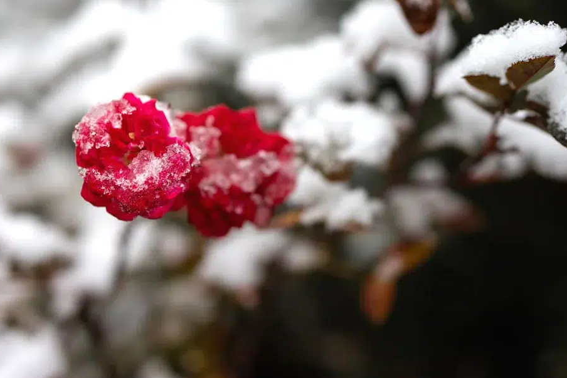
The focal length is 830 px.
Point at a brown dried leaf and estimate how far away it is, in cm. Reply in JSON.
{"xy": [390, 275], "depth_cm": 24.1}
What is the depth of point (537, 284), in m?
0.33
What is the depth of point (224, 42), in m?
0.31
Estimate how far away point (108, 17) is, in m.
0.30
